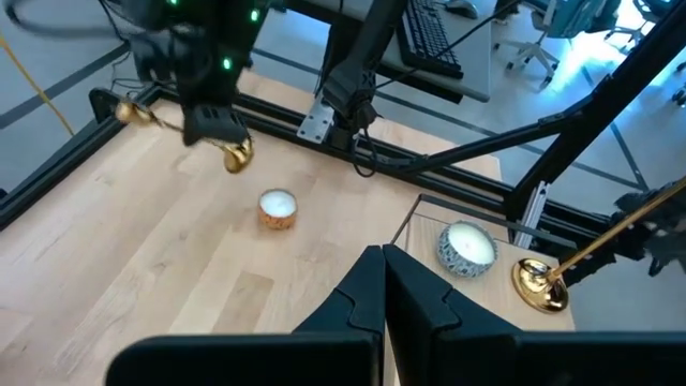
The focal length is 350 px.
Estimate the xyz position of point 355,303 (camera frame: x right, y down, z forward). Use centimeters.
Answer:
(0.2, 2.1, 6.8)

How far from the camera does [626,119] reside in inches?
123.03

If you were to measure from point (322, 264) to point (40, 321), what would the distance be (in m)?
0.341

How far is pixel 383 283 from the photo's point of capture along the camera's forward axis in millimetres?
80

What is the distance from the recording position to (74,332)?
390mm

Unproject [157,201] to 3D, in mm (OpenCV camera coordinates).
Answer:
(-288, 7, 527)

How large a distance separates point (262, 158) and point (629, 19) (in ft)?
13.710

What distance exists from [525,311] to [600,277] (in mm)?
1874

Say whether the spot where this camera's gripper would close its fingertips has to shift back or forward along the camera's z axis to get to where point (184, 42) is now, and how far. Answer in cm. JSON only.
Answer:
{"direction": "forward", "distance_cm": 23.6}

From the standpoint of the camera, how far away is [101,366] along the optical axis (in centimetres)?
37.6

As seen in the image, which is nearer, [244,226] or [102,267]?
[102,267]

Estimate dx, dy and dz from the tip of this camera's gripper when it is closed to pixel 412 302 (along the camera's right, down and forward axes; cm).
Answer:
(0.4, 0.3, -3.8)

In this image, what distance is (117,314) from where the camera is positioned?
16.25 inches

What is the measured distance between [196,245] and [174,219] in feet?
0.189

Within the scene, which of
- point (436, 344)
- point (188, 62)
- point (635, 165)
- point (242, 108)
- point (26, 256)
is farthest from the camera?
point (635, 165)

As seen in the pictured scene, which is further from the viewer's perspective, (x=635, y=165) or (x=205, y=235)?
(x=635, y=165)

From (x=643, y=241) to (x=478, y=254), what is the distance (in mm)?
526

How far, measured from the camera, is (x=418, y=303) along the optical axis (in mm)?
68

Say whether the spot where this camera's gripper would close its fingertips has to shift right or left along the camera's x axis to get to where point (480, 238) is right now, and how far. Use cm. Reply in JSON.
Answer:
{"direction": "right", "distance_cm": 14.1}

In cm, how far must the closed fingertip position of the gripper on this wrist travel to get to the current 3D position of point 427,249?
30.5

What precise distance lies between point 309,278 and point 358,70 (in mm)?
341

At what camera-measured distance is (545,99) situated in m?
3.080

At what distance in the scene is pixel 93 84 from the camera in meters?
1.934

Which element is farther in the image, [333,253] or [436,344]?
[333,253]

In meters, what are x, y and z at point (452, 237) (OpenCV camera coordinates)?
(0.116, 0.044, 0.375)

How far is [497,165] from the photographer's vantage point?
2.593 ft

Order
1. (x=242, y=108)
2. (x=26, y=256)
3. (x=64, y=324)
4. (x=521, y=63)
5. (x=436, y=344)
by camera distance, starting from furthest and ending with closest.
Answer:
(x=521, y=63), (x=242, y=108), (x=26, y=256), (x=64, y=324), (x=436, y=344)
